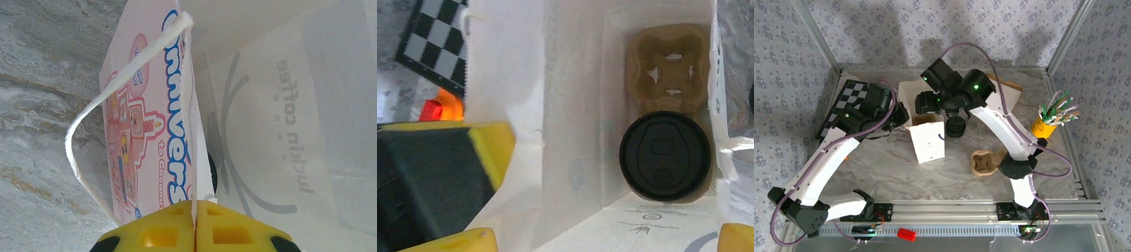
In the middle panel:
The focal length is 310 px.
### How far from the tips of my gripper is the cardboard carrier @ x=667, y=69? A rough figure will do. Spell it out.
thirty-three centimetres

